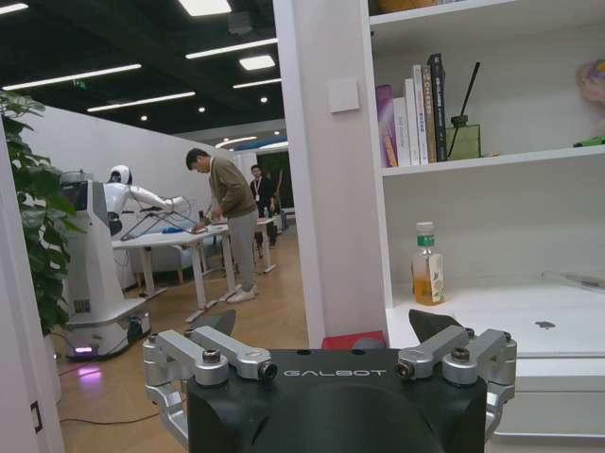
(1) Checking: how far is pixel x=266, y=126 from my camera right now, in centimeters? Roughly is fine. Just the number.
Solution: 589
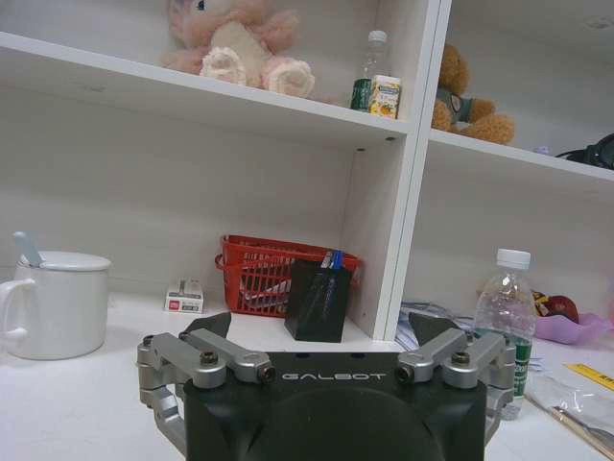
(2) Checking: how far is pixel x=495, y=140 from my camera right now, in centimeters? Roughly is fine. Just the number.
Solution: 66
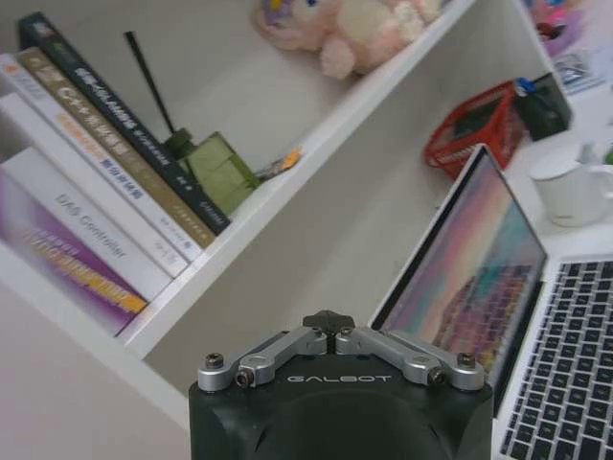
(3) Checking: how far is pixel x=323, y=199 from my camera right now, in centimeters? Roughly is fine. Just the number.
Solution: 73
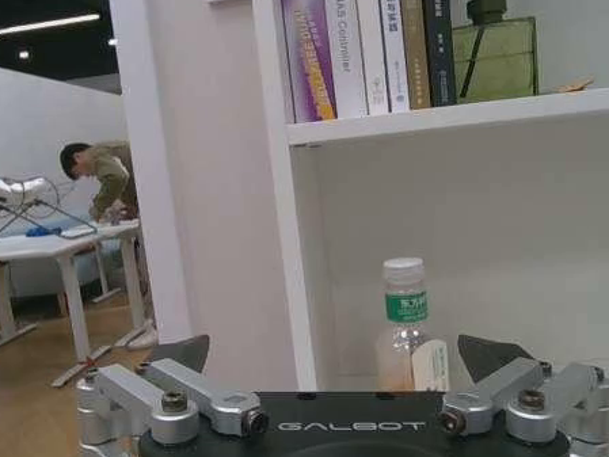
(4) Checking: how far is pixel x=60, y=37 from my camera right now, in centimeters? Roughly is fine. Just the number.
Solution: 594
